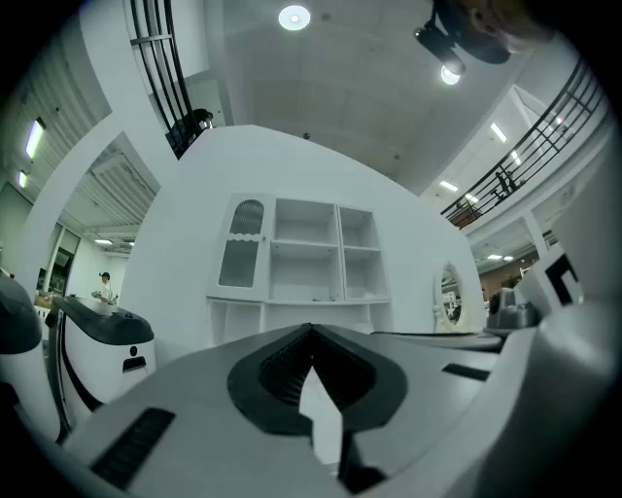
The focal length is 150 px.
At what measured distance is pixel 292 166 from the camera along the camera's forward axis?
56.04 inches

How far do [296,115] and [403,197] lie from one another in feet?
13.27

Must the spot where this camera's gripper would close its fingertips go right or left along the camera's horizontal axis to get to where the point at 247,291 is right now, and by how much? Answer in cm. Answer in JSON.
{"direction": "left", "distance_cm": 30.4}

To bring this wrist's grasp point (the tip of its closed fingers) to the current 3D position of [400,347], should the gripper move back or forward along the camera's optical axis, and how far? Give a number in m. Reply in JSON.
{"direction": "back", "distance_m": 0.047}

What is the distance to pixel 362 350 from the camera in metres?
0.07

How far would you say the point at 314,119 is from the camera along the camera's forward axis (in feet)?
11.28

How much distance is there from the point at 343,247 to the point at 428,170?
5.68 meters

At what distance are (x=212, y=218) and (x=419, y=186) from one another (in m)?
6.31

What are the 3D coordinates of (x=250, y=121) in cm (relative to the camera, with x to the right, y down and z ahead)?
(-177.1, -384.5, 331.0)

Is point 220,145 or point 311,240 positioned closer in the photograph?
point 311,240

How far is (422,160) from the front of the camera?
383.5 centimetres

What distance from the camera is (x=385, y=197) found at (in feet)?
4.83

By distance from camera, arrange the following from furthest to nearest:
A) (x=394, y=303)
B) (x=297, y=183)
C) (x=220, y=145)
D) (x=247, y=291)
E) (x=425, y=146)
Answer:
(x=425, y=146) > (x=220, y=145) > (x=297, y=183) > (x=394, y=303) > (x=247, y=291)

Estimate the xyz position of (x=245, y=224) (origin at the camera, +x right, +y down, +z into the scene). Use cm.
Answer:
(-36.4, -15.1, 77.8)

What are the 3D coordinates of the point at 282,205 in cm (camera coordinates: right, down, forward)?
(-18.8, -30.5, 95.3)

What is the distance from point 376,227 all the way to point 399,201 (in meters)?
0.92

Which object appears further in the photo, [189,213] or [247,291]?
[189,213]

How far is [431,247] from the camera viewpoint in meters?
1.32

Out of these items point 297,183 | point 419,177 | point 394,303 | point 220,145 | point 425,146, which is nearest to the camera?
point 394,303

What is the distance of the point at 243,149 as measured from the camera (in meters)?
1.47

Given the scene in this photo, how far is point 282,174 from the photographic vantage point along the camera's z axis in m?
1.35

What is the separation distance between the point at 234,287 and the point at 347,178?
1496 millimetres

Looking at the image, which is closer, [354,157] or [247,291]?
[247,291]

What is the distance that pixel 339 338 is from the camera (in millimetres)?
87

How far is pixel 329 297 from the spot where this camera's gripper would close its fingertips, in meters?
0.86

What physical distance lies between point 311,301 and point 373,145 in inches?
206.95

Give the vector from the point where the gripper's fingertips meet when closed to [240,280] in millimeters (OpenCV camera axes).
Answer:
(-346, 91, 556)
